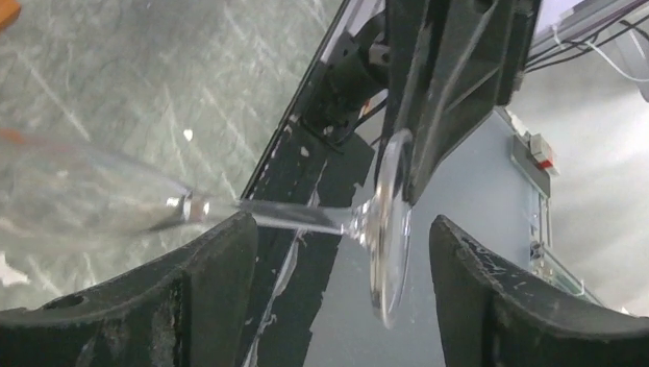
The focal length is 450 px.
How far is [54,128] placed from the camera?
0.358 metres

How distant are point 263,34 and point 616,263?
1513 millimetres

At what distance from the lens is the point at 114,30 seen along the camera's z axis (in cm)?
41.8

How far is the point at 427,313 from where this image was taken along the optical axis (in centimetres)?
54.6

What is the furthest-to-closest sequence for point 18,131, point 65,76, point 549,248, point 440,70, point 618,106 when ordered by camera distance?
1. point 618,106
2. point 549,248
3. point 65,76
4. point 18,131
5. point 440,70

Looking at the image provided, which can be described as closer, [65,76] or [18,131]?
[18,131]

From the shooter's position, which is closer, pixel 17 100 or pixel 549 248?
pixel 17 100

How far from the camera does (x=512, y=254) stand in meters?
0.731

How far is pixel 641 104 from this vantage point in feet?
3.205

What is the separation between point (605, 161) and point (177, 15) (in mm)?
1128

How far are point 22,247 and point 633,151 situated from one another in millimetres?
1271

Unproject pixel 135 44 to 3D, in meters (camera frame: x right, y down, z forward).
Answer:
(-0.175, -0.130, 0.427)

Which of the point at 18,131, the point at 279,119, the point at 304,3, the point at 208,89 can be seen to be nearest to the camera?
the point at 18,131

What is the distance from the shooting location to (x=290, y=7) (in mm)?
587

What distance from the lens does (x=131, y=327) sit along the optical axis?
7.1cm

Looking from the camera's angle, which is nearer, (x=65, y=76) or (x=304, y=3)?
(x=65, y=76)

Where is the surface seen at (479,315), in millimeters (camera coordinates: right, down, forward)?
(30, 25, 84)

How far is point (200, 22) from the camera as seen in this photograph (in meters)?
0.485

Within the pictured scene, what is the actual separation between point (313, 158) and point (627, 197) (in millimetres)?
1141

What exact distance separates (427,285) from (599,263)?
1.267 meters

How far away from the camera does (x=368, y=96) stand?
0.556 metres

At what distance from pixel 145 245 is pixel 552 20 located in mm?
702

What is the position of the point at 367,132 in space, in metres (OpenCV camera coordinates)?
(0.057, -0.067, 0.593)
